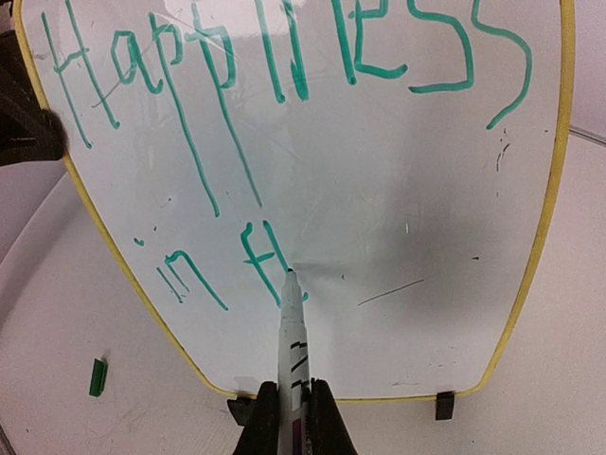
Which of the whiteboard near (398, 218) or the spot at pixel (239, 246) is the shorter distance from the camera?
The whiteboard near (398, 218), by the look of it.
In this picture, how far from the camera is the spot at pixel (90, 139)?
The depth is 11.9 centimeters.
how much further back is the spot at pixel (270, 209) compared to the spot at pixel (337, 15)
The spot at pixel (270, 209) sits 4.5 centimeters further back.
